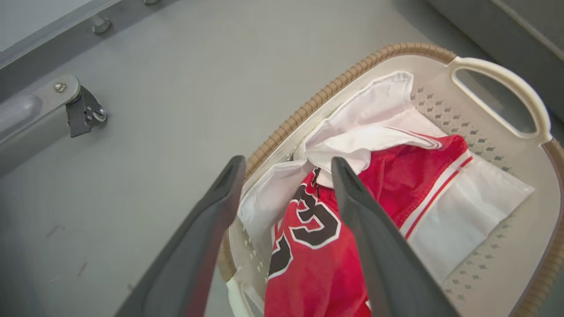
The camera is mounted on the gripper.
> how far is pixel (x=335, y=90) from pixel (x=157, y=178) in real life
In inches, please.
11.5
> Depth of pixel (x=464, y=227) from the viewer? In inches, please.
9.2
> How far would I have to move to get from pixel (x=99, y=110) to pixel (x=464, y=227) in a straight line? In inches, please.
20.2
